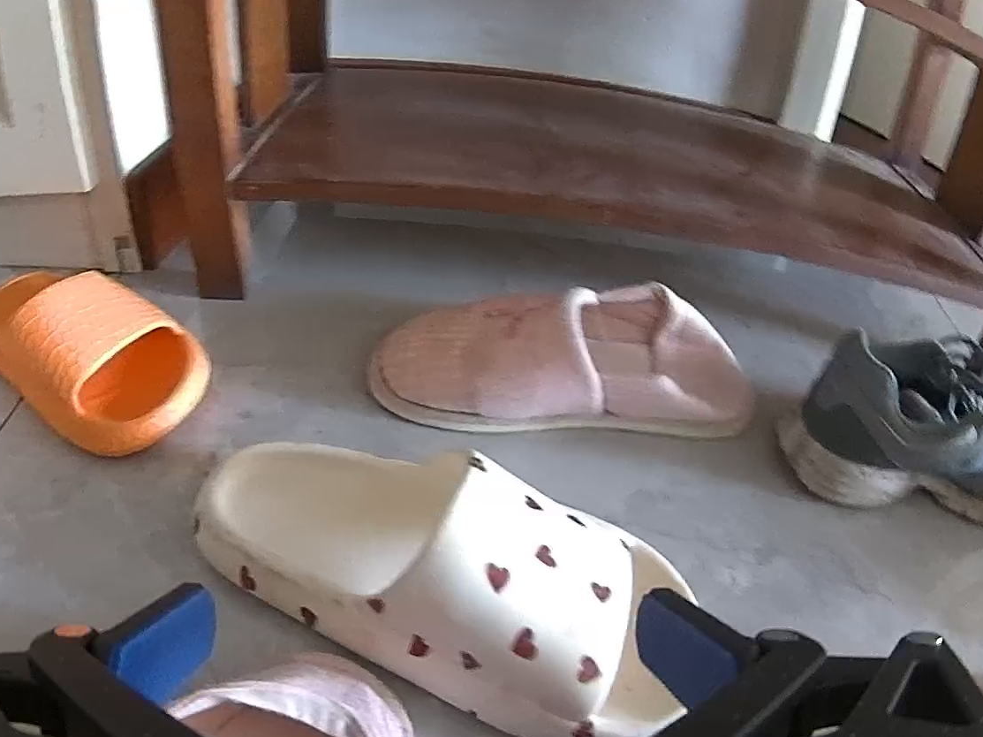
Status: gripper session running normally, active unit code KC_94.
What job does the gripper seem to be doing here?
Picking up or tidying footwear
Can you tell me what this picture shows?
A gripper with blue pads reaches toward assorted slippers and a sneaker scattered on a grey floor in front of a low wooden rack.
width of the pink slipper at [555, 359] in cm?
Around 8.1 centimeters
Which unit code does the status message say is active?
The active unit code is KC_94.
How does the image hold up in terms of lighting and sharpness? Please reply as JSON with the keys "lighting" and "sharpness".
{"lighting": "daylight, with some bright washed-out areas", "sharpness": "slightly soft"}
